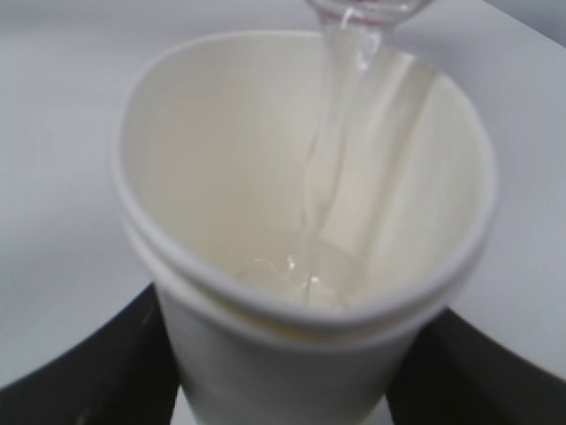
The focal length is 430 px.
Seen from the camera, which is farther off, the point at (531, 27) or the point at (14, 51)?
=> The point at (531, 27)
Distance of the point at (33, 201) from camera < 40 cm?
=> Yep
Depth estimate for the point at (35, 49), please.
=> Approximately 34.2 cm
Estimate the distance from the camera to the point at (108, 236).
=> Approximately 21.8 cm
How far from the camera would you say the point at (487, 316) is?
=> Approximately 19.4 cm
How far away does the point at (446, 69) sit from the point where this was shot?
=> Approximately 33.5 cm
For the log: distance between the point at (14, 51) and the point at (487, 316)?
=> Approximately 37.2 cm
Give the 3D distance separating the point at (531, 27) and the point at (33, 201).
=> Approximately 43.4 cm
